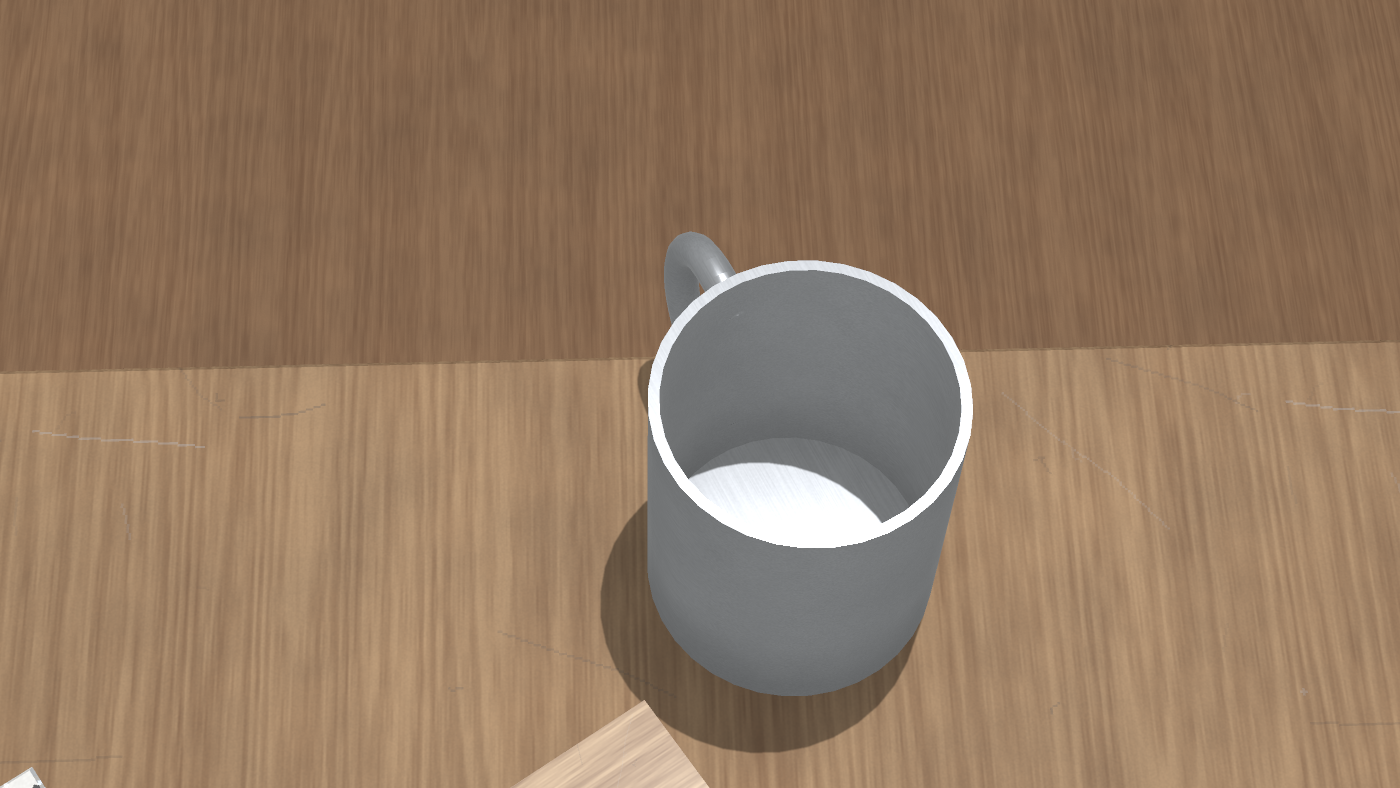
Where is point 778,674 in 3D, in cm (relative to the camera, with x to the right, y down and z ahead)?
(2.2, 7.9, 71.0)

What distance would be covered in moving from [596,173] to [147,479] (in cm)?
101.9

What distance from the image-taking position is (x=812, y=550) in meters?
0.635

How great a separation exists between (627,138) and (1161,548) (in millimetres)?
1059

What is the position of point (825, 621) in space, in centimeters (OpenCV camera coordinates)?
(3.4, 6.1, 67.6)

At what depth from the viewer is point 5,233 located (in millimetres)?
1719

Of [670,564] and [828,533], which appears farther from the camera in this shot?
[828,533]

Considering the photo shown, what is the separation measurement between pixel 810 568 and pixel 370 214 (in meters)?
1.129

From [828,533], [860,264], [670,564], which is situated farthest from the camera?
[860,264]

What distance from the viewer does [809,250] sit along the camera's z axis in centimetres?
172.5

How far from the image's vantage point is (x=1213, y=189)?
175.5cm

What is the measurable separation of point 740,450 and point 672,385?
80 millimetres

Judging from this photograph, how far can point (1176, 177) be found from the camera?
175.9 cm

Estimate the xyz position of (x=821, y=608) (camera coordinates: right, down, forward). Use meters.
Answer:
(0.032, 0.057, 0.668)

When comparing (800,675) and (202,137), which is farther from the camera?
(202,137)

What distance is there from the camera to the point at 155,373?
769 millimetres

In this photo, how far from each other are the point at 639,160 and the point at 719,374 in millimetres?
1061

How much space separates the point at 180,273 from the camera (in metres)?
1.707

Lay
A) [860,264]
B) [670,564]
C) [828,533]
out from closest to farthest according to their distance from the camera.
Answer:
[670,564]
[828,533]
[860,264]

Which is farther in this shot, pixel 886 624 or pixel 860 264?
pixel 860 264

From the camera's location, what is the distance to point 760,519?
74.5 cm

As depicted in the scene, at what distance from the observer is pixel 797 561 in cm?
64.1

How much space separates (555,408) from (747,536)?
14.6 centimetres
